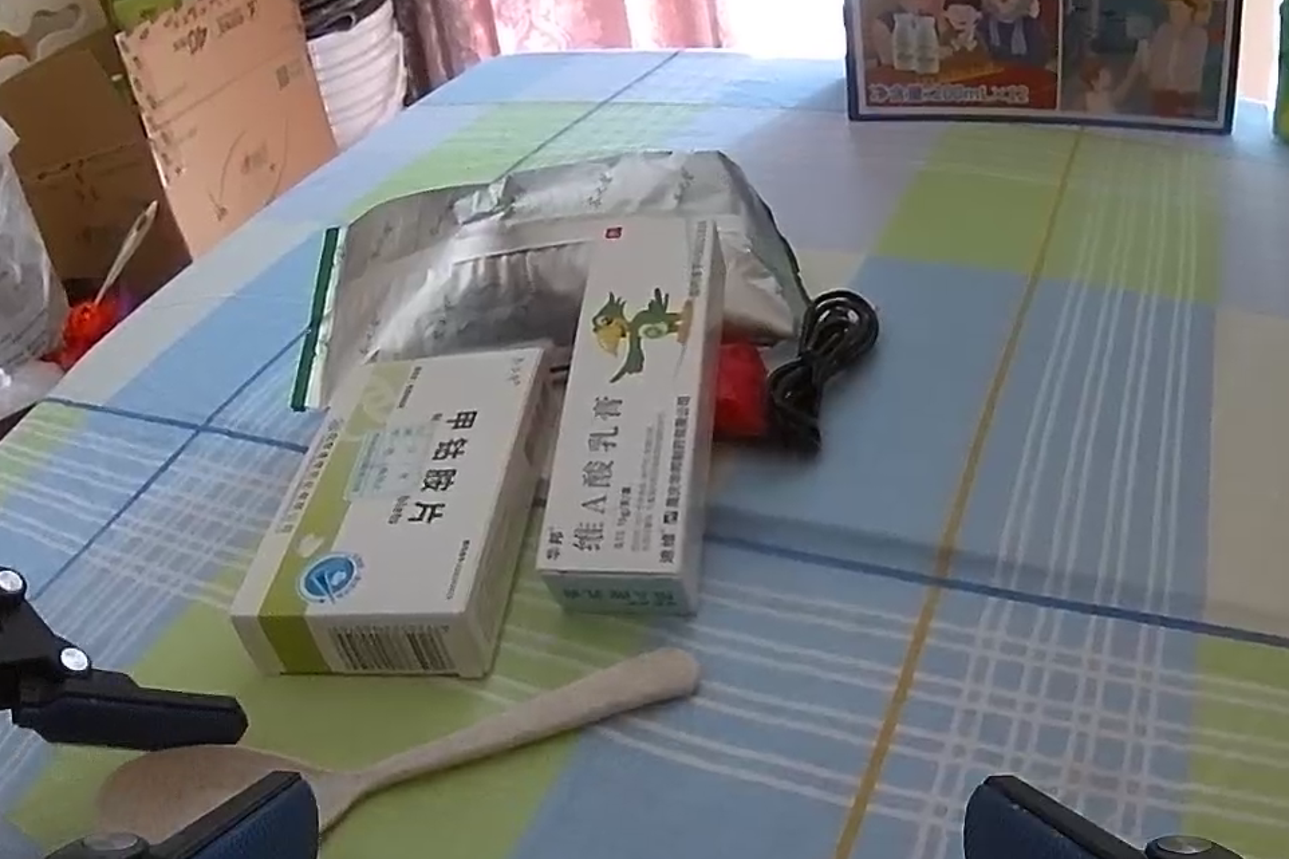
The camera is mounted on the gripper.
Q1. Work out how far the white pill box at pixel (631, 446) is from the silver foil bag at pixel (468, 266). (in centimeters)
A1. Approx. 11.8 cm.

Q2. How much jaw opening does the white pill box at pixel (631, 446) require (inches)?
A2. Approx. 1.7 in.

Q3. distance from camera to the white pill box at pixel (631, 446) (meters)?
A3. Approx. 0.273 m.

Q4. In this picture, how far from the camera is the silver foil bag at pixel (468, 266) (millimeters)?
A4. Approx. 345 mm.

